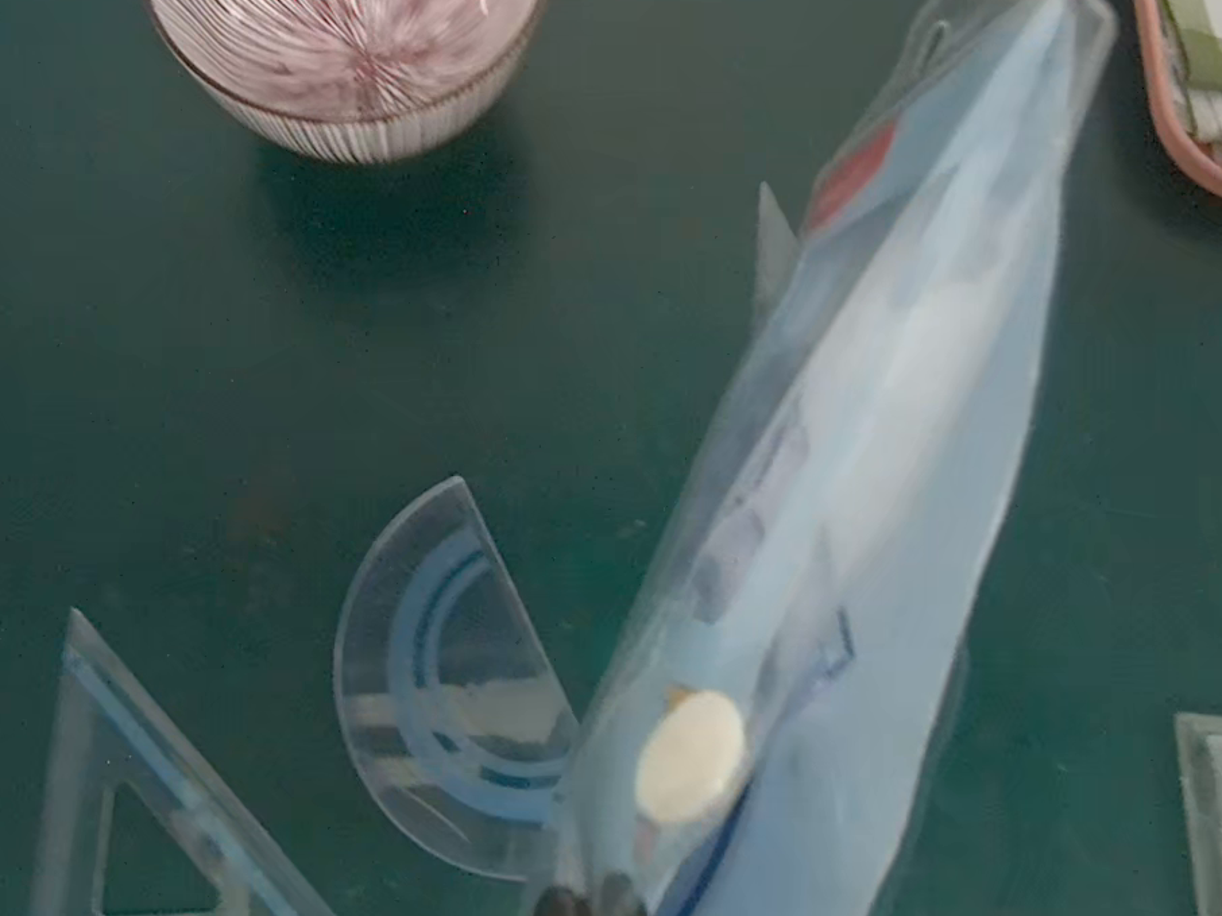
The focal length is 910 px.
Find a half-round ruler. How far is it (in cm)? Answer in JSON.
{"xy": [449, 695], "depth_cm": 24.7}
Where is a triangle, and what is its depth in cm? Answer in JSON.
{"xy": [170, 849], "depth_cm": 23.1}
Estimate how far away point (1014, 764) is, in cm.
25.1
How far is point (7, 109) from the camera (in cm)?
29.6
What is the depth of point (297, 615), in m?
0.251
